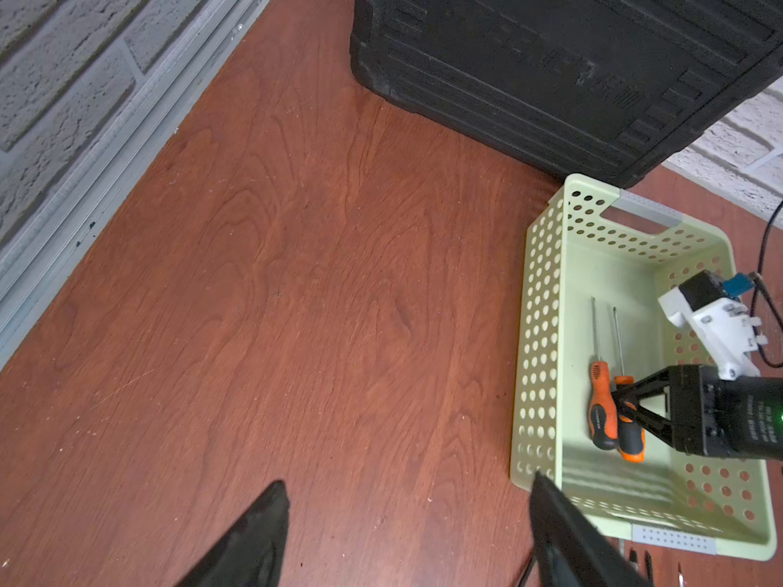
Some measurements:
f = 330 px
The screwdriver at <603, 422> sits three hundred seven millimetres from the gripper's fingertips.
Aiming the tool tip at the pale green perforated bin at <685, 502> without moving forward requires two hundred seventy-seven millimetres right and two hundred twenty-nine millimetres down.
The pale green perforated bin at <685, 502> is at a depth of three hundred thirty-one millimetres.
